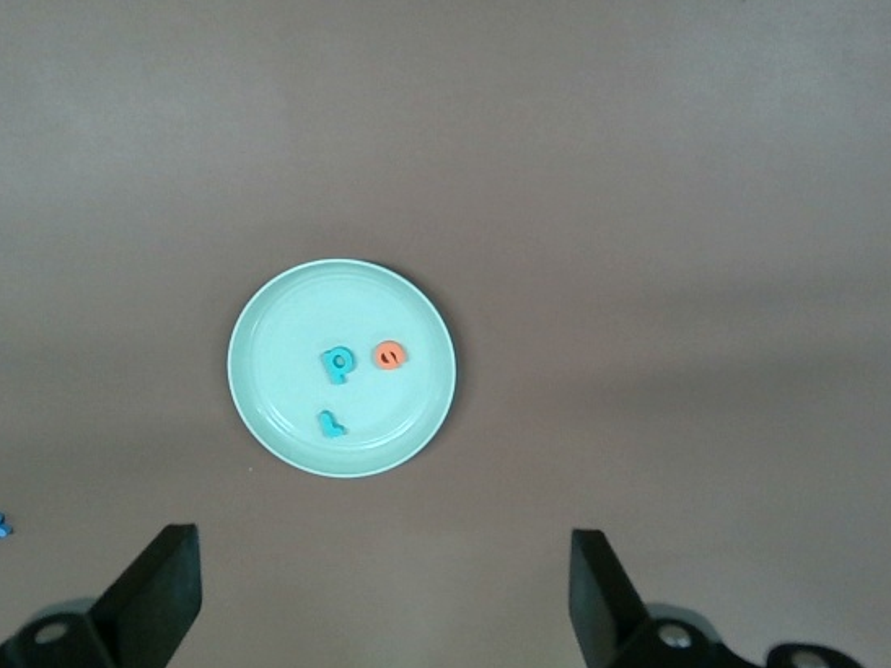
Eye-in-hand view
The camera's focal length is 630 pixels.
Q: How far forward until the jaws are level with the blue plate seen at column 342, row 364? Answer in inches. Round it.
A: About 16 in
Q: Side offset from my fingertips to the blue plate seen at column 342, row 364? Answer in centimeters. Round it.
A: 7 cm left
